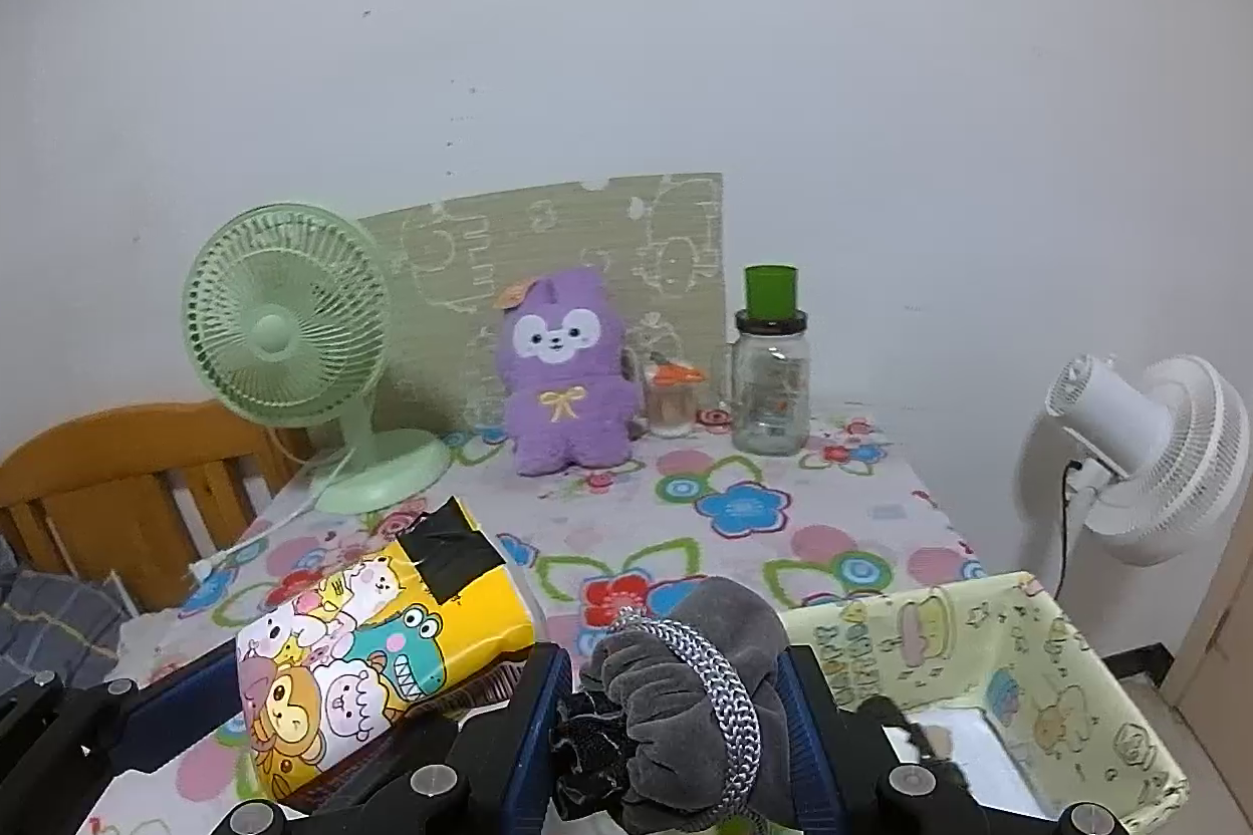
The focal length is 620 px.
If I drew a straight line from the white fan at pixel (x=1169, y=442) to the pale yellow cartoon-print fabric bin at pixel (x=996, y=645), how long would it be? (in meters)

0.52 m or so.

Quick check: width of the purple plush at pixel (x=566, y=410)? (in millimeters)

About 123 mm.

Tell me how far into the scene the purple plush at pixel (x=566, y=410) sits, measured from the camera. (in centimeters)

Around 60 cm.

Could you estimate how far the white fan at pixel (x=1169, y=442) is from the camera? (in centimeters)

56 cm, roughly.

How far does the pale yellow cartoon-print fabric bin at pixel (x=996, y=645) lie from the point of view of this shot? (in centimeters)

It's roughly 30 cm from the lens.

